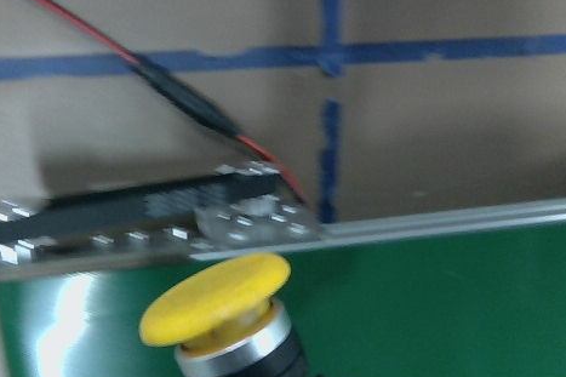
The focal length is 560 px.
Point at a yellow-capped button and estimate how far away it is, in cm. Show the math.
Pixel: (218, 304)
Edges: (145, 342), (289, 270)
Span in the image = sqrt((289 - 145)**2 + (342 - 270)**2) = 161 px
Actual span ~ 4.2 cm
Distance = focal length * actual span / span in the image = 560 * 4.2 / 161 = 14.6 cm
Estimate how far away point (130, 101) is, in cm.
26.6
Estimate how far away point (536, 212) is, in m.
0.24
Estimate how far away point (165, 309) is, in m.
0.15
